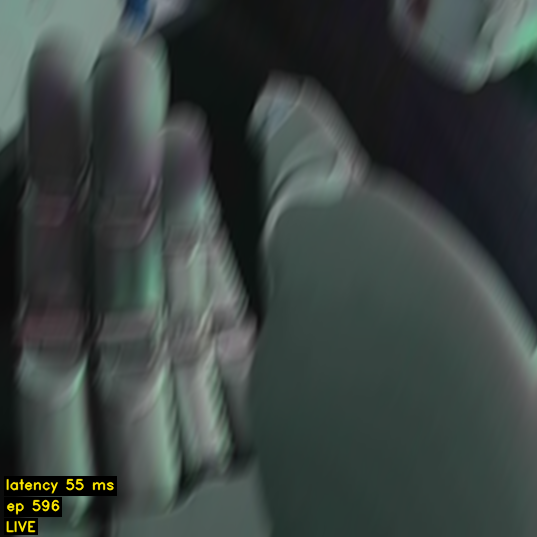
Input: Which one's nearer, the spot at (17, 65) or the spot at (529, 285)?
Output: the spot at (17, 65)
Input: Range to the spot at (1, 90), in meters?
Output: 0.20 metres
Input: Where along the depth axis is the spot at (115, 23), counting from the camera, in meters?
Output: 0.28 metres
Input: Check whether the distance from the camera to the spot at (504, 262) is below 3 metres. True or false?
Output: true
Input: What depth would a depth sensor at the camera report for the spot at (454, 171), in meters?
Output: 1.41 metres
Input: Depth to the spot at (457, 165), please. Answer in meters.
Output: 1.45 metres
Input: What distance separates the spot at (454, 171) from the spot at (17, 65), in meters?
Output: 1.55 metres
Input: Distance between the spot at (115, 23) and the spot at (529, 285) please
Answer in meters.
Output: 1.95 metres
